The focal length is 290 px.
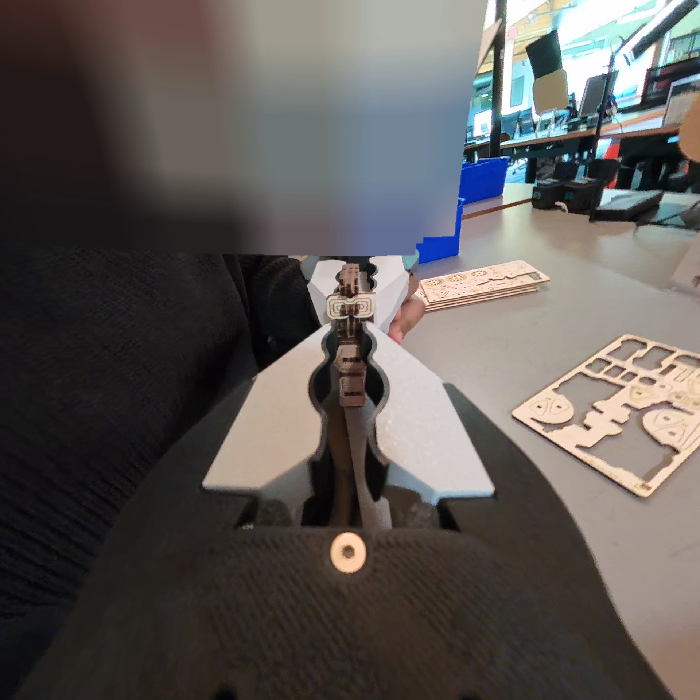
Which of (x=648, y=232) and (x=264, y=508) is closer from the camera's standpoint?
(x=264, y=508)

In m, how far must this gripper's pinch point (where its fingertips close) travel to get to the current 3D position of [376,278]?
0.054

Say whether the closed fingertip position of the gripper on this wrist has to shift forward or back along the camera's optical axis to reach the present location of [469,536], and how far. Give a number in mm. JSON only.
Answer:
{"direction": "back", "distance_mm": 100}

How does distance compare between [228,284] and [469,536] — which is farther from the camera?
[228,284]

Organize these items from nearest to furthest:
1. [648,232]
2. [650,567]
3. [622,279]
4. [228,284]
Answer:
[650,567]
[228,284]
[622,279]
[648,232]

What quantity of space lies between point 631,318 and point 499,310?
13.0 cm

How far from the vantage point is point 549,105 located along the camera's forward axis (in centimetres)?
217.0

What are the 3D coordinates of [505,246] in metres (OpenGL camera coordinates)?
(0.307, 0.204, -0.581)

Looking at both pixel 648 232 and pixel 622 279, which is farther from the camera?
pixel 648 232

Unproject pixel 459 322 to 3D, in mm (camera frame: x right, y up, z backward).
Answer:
(146, 37, -391)

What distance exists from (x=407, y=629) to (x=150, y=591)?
0.039 meters

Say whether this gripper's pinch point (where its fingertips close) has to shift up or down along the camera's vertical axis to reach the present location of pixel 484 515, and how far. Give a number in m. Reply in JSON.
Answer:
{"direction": "down", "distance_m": 0.048}

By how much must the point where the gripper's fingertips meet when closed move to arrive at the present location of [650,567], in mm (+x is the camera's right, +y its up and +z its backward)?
(156, -127, 0)

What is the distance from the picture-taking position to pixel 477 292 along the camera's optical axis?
422 millimetres

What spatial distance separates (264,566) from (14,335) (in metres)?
0.150

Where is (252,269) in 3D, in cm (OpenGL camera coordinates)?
(-13.5, 11.2, -40.7)

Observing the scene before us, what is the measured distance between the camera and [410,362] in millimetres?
103

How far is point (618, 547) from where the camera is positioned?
0.162 m

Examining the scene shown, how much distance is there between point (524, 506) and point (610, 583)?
0.524ft

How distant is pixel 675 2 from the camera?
4.501ft

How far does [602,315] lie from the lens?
13.15 inches

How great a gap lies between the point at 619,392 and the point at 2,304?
1.278 feet

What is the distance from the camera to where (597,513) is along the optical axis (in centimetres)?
17.7

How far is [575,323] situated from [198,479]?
0.400 m

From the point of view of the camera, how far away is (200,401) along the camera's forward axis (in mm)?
226

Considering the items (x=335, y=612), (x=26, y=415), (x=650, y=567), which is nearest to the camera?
(x=335, y=612)

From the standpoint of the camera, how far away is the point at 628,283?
377 mm
